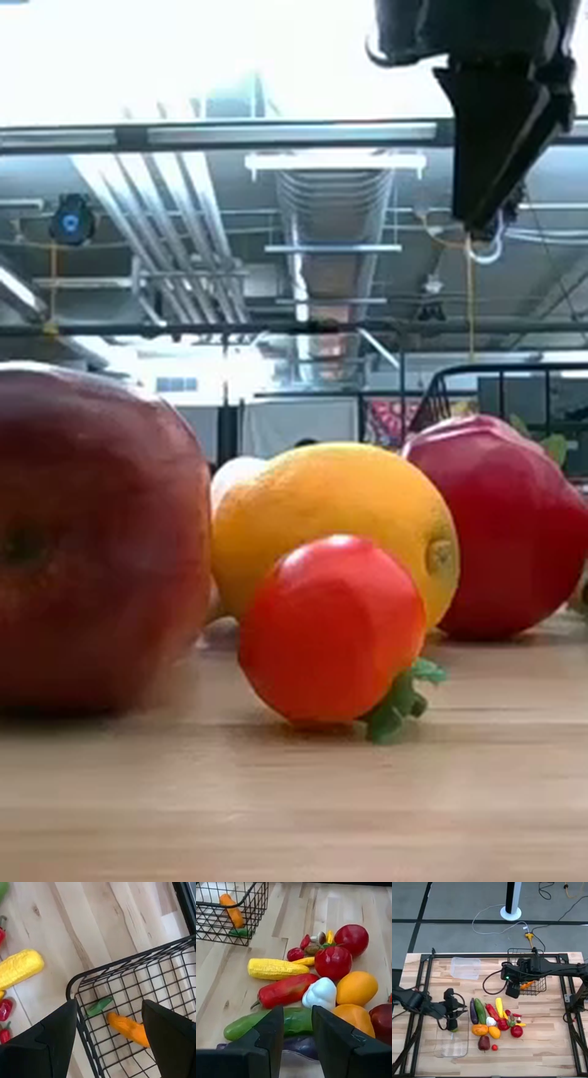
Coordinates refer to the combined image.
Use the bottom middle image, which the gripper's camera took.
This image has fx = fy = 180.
* **the surface at (305, 936) distance from viewpoint (cm):** 41.3
* **the surface at (349, 1022) observed depth (cm):** 24.7
* **distance camera to the surface at (293, 1052) (cm):** 24.1
* **sensor-to-green cucumber near (243, 1026) distance (cm):** 26.4
* **the surface at (303, 951) depth from viewpoint (cm):** 39.9
* **farther of the surface at (238, 1012) and the surface at (342, 904):** surface at (342, 904)
* **est. distance the green cucumber near (243, 1026) to the surface at (293, 1052) (cm):** 8.4
* **the surface at (290, 927) observed depth (cm):** 45.3
